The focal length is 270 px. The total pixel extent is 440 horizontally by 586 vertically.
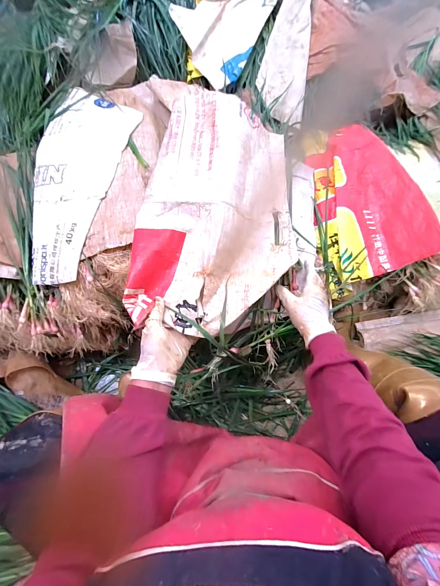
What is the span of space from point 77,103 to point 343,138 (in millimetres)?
681

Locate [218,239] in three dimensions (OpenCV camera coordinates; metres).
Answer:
(-0.003, -0.092, 0.456)

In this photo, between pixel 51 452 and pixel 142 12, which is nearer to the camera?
pixel 51 452

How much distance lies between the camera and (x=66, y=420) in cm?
35.1

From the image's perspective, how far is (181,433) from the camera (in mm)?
442

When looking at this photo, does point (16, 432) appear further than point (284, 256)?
No

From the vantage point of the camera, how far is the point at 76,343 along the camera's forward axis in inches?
24.58

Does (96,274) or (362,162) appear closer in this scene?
(96,274)

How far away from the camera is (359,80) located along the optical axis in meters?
0.724

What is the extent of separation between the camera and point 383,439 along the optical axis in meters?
0.319

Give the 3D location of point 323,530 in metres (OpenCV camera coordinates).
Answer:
(0.090, 0.209, 0.233)

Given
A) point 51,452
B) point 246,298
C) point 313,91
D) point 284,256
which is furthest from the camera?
point 313,91

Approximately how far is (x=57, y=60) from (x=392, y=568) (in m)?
1.135

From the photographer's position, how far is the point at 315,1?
69.8cm

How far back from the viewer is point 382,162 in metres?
0.642

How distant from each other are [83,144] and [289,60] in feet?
1.884

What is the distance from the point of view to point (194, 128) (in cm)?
51.5

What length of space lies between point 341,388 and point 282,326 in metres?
0.195

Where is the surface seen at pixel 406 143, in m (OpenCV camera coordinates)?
(0.523, -0.419, 0.744)

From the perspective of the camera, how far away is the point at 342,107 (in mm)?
737

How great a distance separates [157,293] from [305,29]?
799mm

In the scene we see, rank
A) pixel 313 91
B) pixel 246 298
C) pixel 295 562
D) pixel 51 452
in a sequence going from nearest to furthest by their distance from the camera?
pixel 295 562 → pixel 51 452 → pixel 246 298 → pixel 313 91

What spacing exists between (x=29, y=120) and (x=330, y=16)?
856 millimetres
